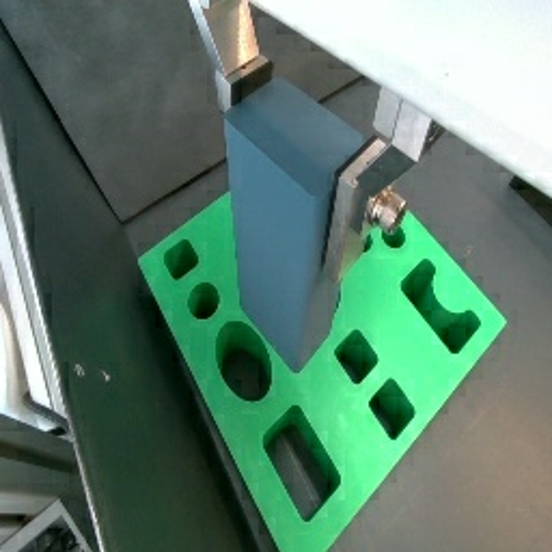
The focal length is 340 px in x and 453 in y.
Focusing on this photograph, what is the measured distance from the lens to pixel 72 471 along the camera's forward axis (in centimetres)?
25.1

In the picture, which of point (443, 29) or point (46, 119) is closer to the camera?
point (443, 29)

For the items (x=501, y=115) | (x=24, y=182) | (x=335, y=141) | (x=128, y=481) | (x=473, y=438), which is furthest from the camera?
(x=473, y=438)

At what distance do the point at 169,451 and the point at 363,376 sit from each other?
0.566 ft

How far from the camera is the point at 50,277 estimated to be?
0.197 m

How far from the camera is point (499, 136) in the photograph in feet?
0.211

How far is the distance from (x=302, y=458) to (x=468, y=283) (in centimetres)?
18.6

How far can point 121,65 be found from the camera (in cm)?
35.0

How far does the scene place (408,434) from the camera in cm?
24.8

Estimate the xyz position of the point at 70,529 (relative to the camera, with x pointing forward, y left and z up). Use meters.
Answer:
(0.251, 0.150, -0.141)

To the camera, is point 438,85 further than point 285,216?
No

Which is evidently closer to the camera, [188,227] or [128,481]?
[128,481]

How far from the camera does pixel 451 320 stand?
0.965 feet

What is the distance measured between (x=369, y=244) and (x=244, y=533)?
0.703 ft

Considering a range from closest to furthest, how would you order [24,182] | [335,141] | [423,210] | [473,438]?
1. [335,141]
2. [24,182]
3. [473,438]
4. [423,210]

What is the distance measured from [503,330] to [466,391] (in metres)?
0.068

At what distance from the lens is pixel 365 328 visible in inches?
11.00

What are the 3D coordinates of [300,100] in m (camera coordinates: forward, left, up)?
(0.138, -0.013, 0.055)

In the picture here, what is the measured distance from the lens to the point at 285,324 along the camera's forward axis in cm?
17.6

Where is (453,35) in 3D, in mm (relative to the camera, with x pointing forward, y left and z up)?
(63, -35, 35)

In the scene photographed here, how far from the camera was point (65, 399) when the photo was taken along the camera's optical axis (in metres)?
0.164

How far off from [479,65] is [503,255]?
14.76 inches
